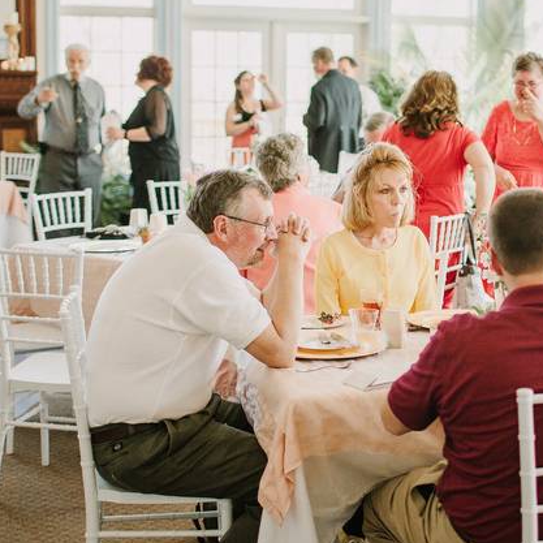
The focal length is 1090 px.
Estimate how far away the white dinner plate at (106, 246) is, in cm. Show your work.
Edge pixels: (69, 245), (141, 245)
True span ≈ 31.5 cm
Apparent span = 141 - 69 = 72 px
Distance = focal length · true span / apparent span = 1090 · 31.5 / 72 = 476.9 cm
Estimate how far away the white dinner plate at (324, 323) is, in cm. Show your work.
Edge pixels: (301, 323), (348, 320)
True span ≈ 13.6 cm
Apparent span = √((348 - 301)² + (323 - 320)²) = 47 px
Distance = focal length · true span / apparent span = 1090 · 13.6 / 47 = 315.4 cm
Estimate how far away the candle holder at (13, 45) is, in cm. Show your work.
Edge pixels: (12, 20), (12, 64)
True span ≈ 36.7 cm
Apparent span = 64 - 20 = 44 px
Distance = focal length · true span / apparent span = 1090 · 36.7 / 44 = 909.2 cm
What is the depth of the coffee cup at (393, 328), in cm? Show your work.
Edge pixels: (393, 309), (393, 348)
True span ≈ 10.7 cm
Apparent span = 348 - 309 = 39 px
Distance = focal length · true span / apparent span = 1090 · 10.7 / 39 = 299.1 cm
